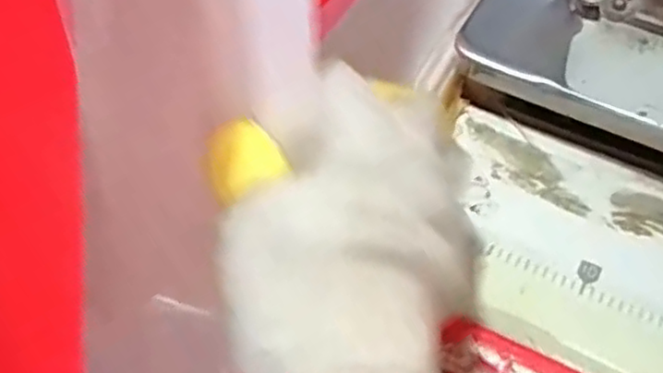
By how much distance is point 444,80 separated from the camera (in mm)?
382

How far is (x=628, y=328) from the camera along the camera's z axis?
1.052ft

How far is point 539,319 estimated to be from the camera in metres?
0.33

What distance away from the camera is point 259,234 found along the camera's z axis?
21.7 centimetres

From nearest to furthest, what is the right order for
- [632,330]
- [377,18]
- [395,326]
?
[395,326] < [632,330] < [377,18]

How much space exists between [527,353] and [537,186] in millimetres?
93

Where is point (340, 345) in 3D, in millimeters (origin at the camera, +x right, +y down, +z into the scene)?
(3, 44, 198)

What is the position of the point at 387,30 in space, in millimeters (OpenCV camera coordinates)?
(33, -92, 402)

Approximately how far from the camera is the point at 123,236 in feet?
0.84

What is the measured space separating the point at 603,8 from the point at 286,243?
24.1cm

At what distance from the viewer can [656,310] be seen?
0.32 meters

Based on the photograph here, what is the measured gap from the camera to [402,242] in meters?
0.21

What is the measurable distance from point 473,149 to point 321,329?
21.4cm

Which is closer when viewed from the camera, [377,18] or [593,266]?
[593,266]

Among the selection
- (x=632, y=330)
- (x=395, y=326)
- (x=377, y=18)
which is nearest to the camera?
(x=395, y=326)

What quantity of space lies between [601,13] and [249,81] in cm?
20.9

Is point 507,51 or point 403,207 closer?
point 403,207

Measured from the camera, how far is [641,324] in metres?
0.32

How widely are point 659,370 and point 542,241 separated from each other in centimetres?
8.4

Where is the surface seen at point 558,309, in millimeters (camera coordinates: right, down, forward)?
(111, 61, 333)

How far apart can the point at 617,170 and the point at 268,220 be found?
23.0cm

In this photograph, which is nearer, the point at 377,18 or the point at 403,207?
the point at 403,207

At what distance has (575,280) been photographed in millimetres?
339
